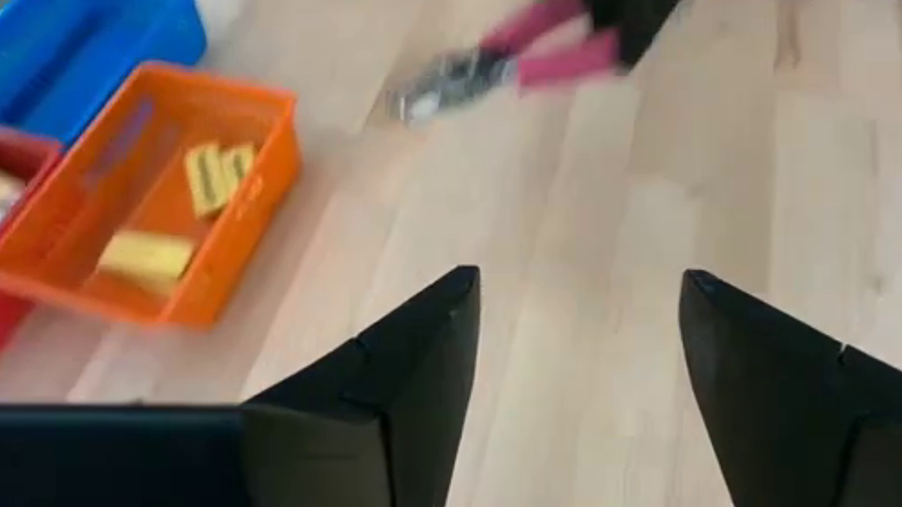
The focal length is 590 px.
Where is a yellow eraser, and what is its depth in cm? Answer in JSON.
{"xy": [211, 192], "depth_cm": 37.8}
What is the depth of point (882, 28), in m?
0.46
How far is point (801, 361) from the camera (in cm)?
7.0
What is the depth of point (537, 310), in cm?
34.9
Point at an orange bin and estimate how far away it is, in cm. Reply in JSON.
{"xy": [178, 109], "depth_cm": 39.5}
